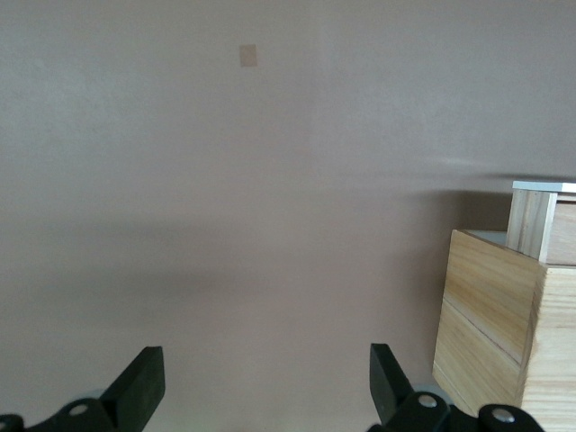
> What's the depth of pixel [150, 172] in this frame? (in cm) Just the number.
52.2
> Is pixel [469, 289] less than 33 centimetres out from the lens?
no
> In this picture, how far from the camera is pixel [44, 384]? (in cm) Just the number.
58.1
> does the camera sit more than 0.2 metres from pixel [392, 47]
yes
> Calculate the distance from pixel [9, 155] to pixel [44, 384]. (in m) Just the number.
0.379
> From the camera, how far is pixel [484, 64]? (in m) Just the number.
0.504
